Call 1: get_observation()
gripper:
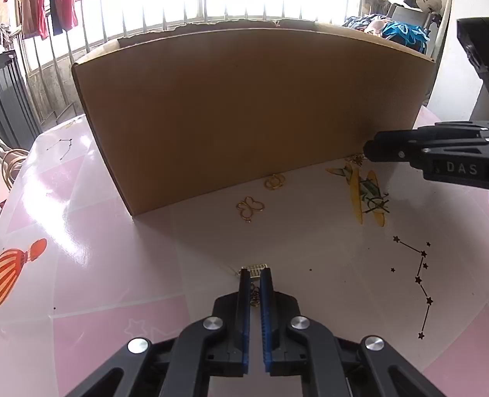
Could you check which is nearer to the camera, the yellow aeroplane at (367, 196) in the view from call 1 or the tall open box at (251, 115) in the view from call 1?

the tall open box

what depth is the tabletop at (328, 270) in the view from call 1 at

5.2 inches

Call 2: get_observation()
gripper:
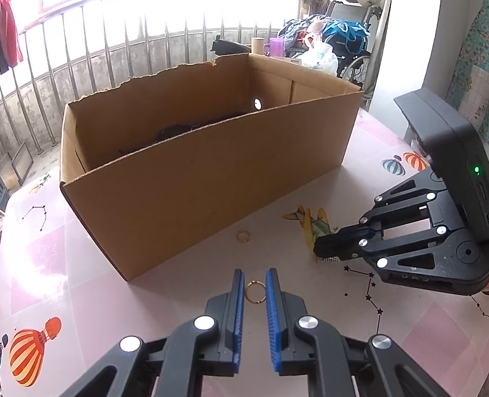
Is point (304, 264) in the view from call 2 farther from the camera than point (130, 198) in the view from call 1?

yes

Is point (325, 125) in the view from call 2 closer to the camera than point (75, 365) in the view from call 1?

no

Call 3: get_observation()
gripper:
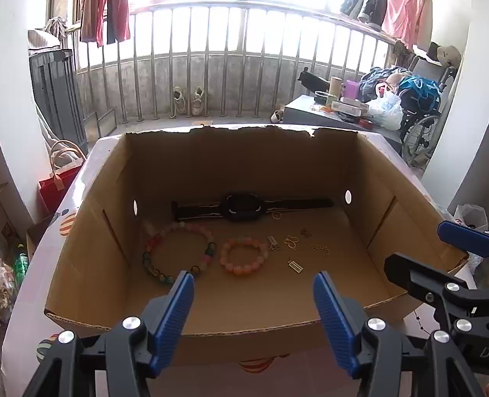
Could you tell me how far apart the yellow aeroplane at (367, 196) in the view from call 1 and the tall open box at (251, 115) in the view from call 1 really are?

4.4 inches

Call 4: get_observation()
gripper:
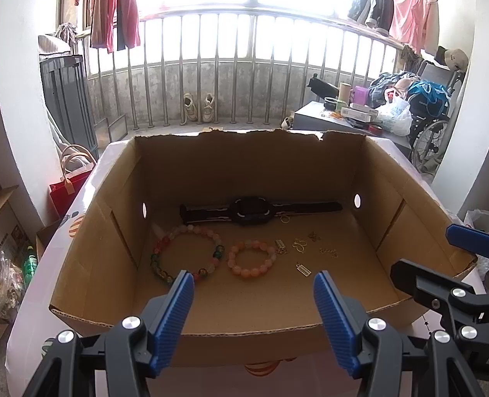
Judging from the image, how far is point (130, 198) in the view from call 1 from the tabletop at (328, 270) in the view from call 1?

5.4 inches

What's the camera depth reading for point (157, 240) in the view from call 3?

10.3 inches

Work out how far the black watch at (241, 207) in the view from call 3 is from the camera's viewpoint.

11.6 inches

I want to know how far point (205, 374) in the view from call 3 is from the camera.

6.2 inches

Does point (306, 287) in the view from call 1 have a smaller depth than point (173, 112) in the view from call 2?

yes

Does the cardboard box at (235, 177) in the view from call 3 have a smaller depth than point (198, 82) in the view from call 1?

no

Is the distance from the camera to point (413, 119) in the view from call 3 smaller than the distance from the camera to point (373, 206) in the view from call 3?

no

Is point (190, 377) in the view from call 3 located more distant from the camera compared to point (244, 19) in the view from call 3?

no

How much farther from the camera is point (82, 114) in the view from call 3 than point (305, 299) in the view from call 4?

38.1 inches

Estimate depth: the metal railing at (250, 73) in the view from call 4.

70.2 inches

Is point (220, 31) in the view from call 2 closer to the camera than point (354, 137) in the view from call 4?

no

